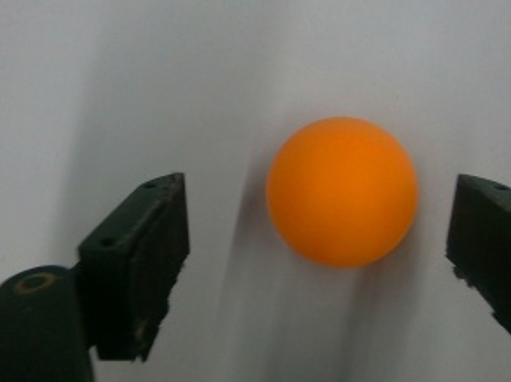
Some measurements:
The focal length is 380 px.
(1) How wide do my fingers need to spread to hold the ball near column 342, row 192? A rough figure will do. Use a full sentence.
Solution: Measured across, the ball near column 342, row 192 comes to 4 centimeters.
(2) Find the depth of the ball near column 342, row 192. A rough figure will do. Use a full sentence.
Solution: From where the picture was taken, the ball near column 342, row 192 is about 9 centimeters away.
